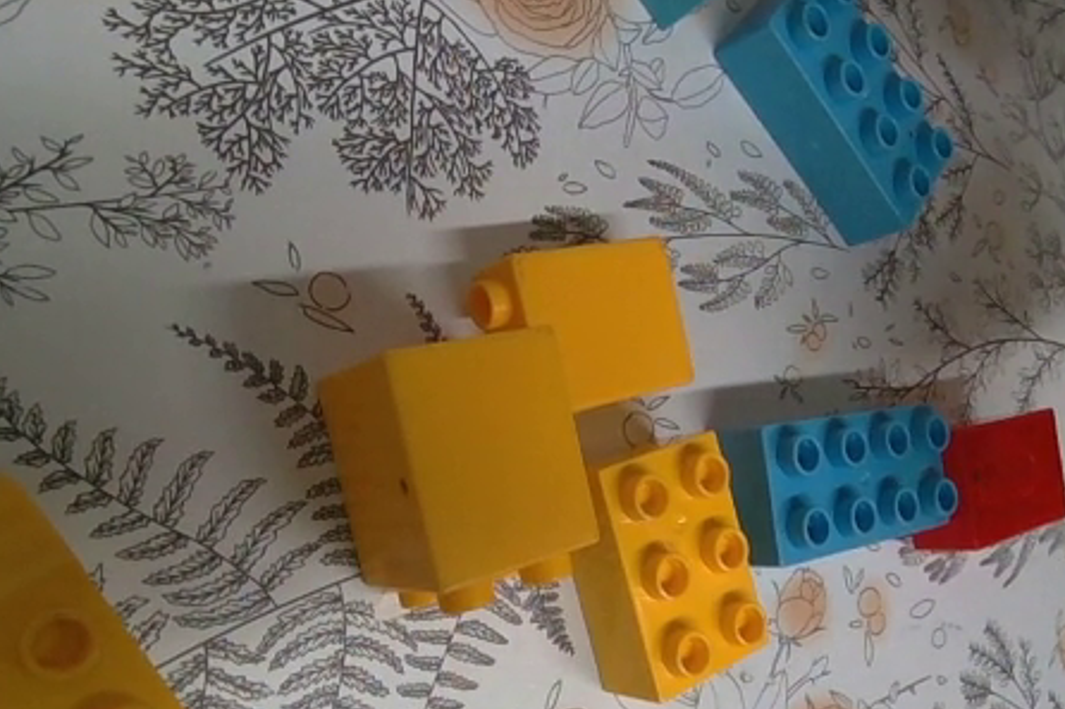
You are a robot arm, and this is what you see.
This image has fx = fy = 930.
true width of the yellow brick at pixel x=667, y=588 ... 3.6 cm
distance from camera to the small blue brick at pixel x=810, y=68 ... 22.1 cm
